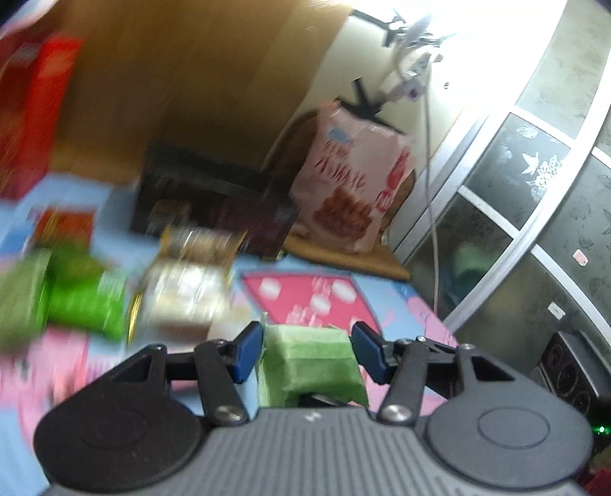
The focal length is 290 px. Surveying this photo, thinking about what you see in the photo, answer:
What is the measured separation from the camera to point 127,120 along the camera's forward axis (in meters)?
0.320

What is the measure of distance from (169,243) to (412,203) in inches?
26.36

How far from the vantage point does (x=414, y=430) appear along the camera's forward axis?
0.187 ft

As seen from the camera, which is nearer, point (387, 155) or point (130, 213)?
point (130, 213)

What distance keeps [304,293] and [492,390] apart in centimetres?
31.9

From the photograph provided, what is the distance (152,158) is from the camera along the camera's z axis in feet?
0.932

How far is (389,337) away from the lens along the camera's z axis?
1.275 feet

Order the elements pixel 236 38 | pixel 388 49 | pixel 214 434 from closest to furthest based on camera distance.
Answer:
1. pixel 214 434
2. pixel 236 38
3. pixel 388 49

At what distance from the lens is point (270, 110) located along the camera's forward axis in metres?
0.411

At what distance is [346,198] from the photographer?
0.488 meters

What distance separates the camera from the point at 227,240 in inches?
10.97

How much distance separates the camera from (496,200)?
23.27 inches

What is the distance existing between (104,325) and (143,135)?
32.0cm

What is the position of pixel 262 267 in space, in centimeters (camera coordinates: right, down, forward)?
(-6.7, 0.7, 37.6)

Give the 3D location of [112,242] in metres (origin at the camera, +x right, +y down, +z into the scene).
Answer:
(-0.222, -0.022, 0.257)

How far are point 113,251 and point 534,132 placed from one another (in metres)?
0.862

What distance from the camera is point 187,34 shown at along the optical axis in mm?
271

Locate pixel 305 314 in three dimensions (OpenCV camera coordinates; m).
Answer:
(-0.009, 0.062, 0.340)

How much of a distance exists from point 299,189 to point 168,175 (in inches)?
9.98

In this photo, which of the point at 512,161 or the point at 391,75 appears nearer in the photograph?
the point at 391,75

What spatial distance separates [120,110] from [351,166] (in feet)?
1.300

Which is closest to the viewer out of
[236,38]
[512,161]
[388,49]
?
[236,38]

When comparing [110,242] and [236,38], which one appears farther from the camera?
[236,38]
